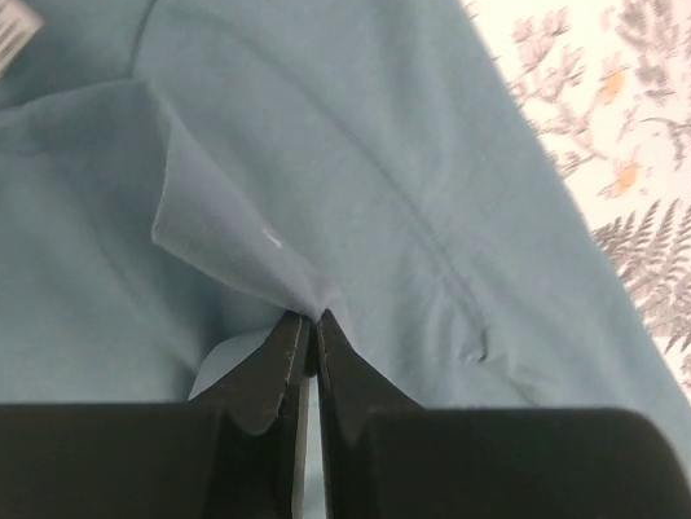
d(pixel <136, 210>, pixel <67, 247>) (meters): 0.03
pixel <364, 126> range from camera (meters): 0.23
pixel <12, 467> depth (meters): 0.03
pixel <136, 210> depth from viewpoint (meters): 0.19
line length pixel <12, 467> to pixel <364, 126> (meters): 0.21
pixel <57, 234> z distance from camera (meters): 0.18
